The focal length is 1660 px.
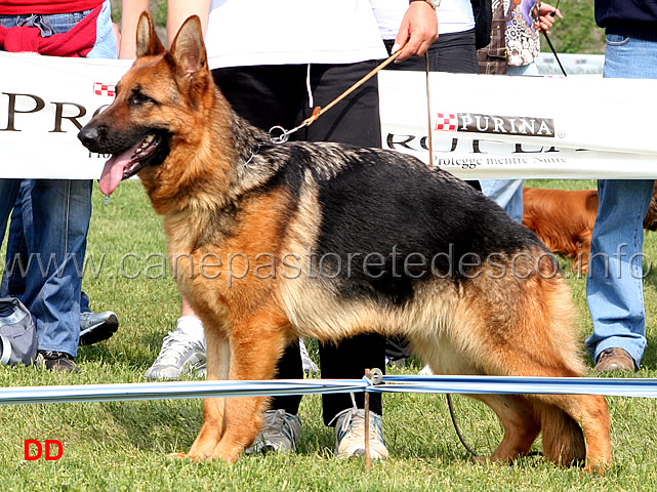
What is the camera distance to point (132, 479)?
5.86 metres

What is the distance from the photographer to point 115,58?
1012 cm

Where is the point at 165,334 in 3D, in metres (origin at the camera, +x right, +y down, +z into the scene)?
(-1.10, 0.60, 11.13)

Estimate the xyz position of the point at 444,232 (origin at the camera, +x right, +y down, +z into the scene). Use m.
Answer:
(0.44, -0.05, 6.31)

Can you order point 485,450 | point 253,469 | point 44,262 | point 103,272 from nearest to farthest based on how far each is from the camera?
point 253,469 < point 485,450 < point 44,262 < point 103,272

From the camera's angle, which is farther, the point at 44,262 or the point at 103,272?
the point at 103,272

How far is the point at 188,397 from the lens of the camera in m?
5.76

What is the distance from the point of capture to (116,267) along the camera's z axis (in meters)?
14.9

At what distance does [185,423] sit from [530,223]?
34.5 feet

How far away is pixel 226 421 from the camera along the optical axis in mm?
6395

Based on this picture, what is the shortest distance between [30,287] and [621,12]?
387 centimetres

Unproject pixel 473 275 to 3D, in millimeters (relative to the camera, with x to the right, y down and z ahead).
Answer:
(547, 111, 6273)

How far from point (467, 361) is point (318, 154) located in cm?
104

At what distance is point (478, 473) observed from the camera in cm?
624

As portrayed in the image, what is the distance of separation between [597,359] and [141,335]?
3.09 m

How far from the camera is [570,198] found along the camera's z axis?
17.5 metres

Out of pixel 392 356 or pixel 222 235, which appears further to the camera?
pixel 392 356

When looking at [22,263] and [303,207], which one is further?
[22,263]

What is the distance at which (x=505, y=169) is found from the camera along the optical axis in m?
11.1

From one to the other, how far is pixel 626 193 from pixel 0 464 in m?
5.03

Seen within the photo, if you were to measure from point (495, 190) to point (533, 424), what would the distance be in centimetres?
647

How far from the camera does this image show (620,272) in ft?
32.7

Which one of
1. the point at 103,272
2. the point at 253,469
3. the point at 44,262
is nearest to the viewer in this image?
the point at 253,469
